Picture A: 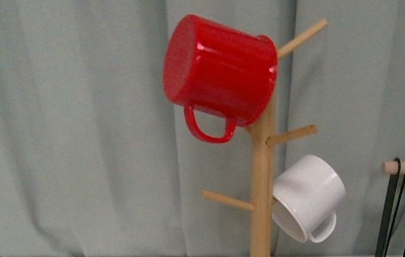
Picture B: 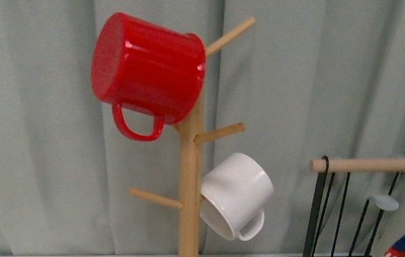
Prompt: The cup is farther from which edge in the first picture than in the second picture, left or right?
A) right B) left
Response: B) left

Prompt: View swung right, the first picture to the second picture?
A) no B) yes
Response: B) yes

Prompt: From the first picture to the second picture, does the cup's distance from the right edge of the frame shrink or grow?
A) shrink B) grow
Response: B) grow

